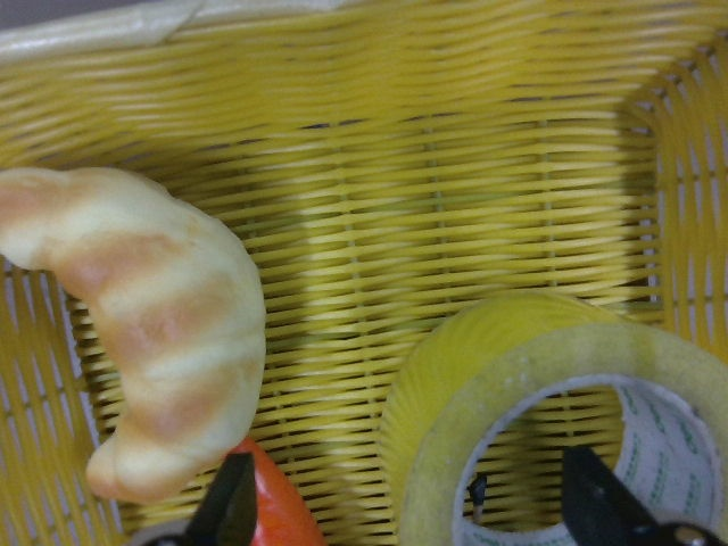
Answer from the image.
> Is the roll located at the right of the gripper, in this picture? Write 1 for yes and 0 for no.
1
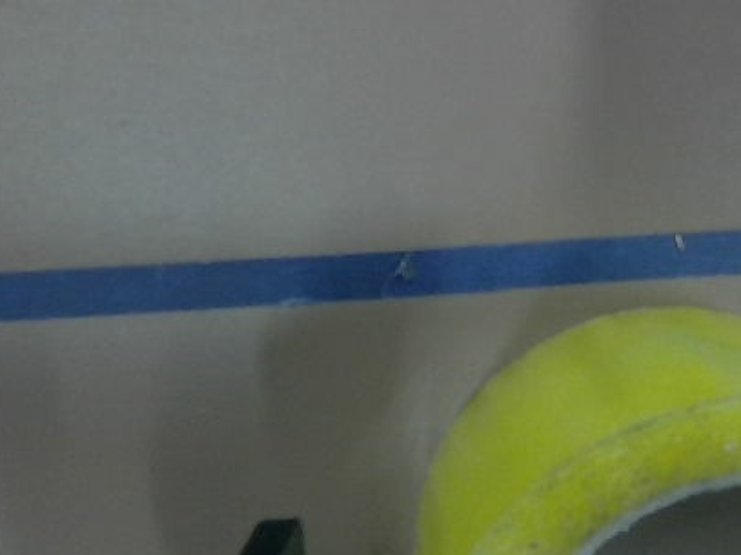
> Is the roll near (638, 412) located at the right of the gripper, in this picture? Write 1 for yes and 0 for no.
1
